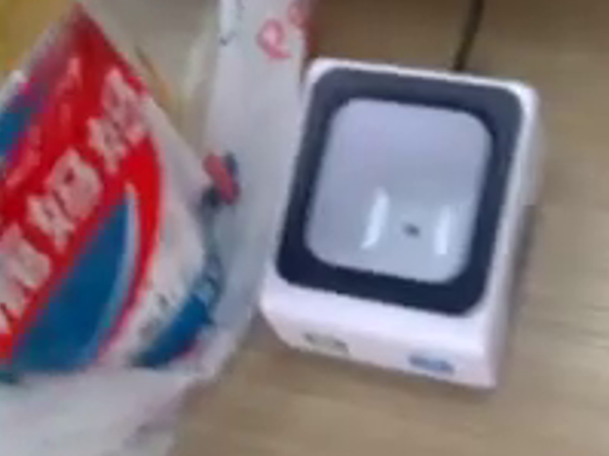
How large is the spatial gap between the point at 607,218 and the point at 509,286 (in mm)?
67

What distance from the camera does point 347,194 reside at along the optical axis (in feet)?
1.294

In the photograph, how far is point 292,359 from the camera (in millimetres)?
442

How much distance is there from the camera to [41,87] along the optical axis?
34.8 cm

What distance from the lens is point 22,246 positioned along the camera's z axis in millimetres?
369

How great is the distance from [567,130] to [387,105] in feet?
0.324

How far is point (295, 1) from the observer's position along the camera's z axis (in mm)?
428

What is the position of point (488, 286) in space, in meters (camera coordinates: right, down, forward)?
(0.069, 0.022, 0.370)

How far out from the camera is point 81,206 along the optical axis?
1.264 feet

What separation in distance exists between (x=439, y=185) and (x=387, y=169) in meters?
0.022

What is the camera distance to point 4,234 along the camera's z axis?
1.173 ft

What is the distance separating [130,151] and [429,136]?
11.7 centimetres

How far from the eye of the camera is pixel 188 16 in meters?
0.502

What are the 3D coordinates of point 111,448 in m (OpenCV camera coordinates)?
(-0.082, 0.095, 0.423)

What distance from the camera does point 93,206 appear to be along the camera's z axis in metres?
0.389

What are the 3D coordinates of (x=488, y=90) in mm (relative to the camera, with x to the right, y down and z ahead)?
(70, -52, 385)

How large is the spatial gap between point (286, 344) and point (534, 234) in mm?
119

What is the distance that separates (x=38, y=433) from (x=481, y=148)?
0.685 feet
